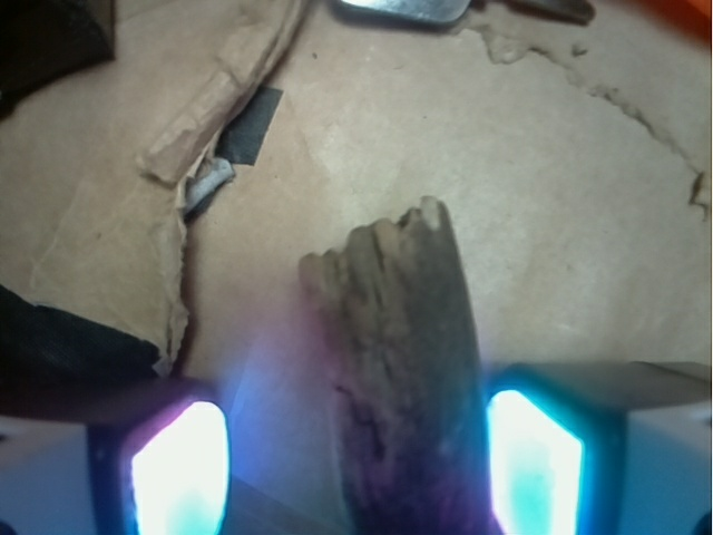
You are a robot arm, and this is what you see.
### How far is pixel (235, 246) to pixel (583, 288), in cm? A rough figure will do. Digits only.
6

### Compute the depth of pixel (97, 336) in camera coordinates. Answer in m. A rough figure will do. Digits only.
0.06

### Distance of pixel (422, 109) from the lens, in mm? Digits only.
62

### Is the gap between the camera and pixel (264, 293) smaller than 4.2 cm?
no

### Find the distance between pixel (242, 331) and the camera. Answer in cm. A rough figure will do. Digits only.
6

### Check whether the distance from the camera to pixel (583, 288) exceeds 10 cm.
no

